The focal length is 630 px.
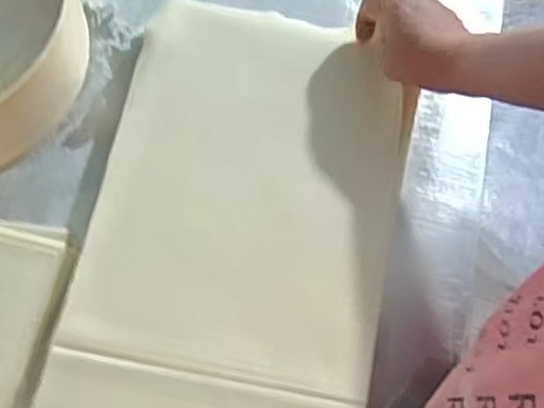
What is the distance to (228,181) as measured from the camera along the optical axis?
0.582 meters

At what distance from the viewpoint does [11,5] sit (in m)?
0.662

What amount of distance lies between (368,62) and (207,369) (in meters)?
0.329

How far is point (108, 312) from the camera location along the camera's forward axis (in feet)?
1.656

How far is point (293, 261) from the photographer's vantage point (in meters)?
0.553

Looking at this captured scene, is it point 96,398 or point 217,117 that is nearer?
point 96,398

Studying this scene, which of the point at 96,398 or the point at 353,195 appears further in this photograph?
the point at 353,195

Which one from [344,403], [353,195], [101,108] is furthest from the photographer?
[101,108]

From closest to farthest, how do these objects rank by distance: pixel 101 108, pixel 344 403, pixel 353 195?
1. pixel 344 403
2. pixel 353 195
3. pixel 101 108

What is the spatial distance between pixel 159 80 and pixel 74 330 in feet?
0.822

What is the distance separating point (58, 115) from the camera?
63.7cm

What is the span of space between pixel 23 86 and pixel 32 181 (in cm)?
8.6

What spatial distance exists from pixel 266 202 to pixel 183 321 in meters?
0.139

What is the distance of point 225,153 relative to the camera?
0.592 meters

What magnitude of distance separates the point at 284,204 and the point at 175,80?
15.8 cm

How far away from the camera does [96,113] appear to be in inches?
25.41

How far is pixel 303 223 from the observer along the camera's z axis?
1.868 ft

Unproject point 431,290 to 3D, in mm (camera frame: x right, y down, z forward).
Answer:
(142, 79, 561)

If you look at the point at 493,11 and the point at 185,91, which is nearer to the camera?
the point at 185,91

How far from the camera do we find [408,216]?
589 millimetres

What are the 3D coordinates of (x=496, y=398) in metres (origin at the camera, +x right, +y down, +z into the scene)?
(0.116, 0.101, 0.317)

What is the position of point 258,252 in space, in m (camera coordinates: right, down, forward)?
(-0.013, 0.045, 0.554)

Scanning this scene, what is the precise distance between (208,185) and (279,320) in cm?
14.4
